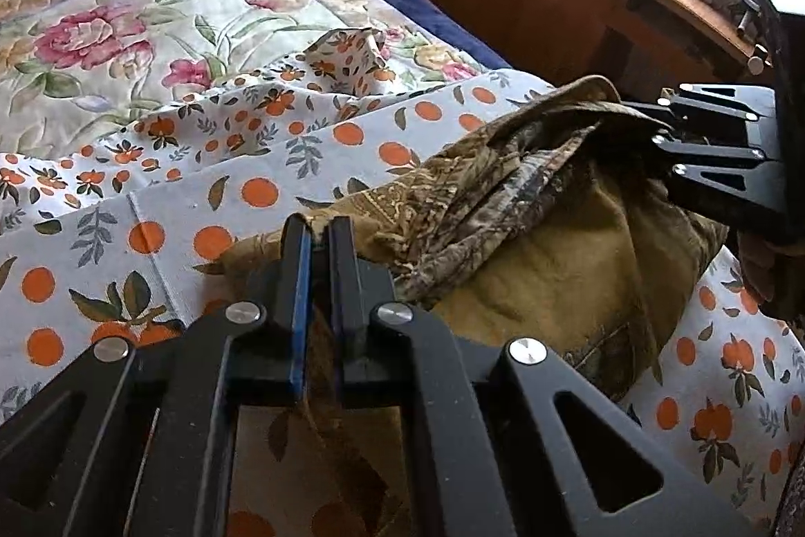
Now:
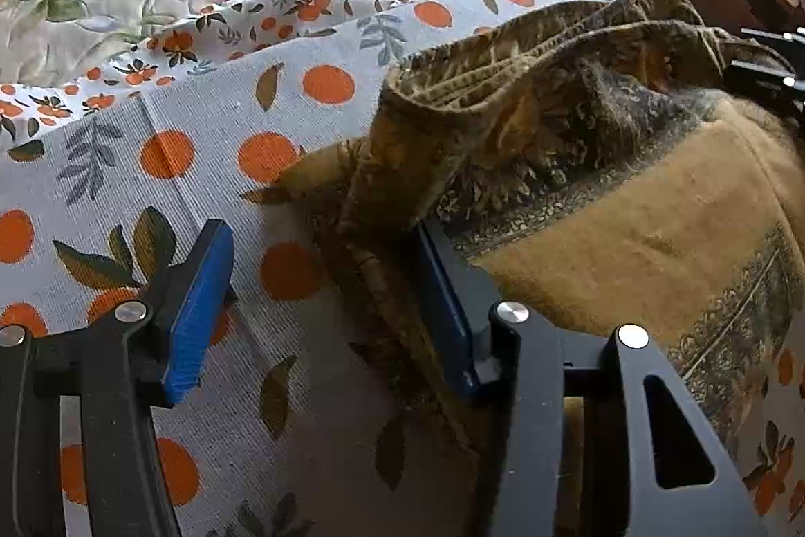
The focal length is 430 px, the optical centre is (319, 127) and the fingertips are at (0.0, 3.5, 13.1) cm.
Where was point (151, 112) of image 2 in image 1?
[137, 207]
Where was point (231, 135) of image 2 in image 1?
[189, 226]
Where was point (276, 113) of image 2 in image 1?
[221, 212]
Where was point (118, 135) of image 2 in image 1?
[113, 222]
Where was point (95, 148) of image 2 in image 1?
[98, 229]
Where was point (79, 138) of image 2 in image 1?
[87, 221]
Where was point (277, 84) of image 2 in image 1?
[223, 191]
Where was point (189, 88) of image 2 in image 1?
[163, 190]
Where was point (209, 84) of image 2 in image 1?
[177, 189]
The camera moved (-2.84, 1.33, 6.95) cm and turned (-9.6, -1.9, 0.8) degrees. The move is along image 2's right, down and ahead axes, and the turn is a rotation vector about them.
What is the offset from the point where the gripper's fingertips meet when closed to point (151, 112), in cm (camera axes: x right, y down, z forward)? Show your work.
In image 1: (137, 207)
Lens distortion: too large to triangulate
Depth by eye ≈ 15.1 cm
Right of the camera ≈ -6.2 cm
Down from the camera ≈ -0.5 cm
Offset = (right, down, depth) − fingertips = (-6.2, -0.5, 15.1) − (0.0, 3.5, 13.1) = (-6.2, -4.0, 2.0) cm
Is that point where the fingertips would close? no
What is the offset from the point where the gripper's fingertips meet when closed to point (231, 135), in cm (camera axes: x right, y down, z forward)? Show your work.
In image 1: (189, 226)
Lens distortion: too large to triangulate
Depth by eye ≈ 15.0 cm
Right of the camera = (x − centre x) × depth ÷ focal length = (231 − 319) × 15.0 ÷ 430 = -3.1 cm
Down from the camera = (y − centre y) × depth ÷ focal length = (135 − 127) × 15.0 ÷ 430 = 0.3 cm
Offset = (right, down, depth) − fingertips = (-3.1, 0.3, 15.0) − (0.0, 3.5, 13.1) = (-3.1, -3.2, 1.9) cm
Is that point where the fingertips would close? no
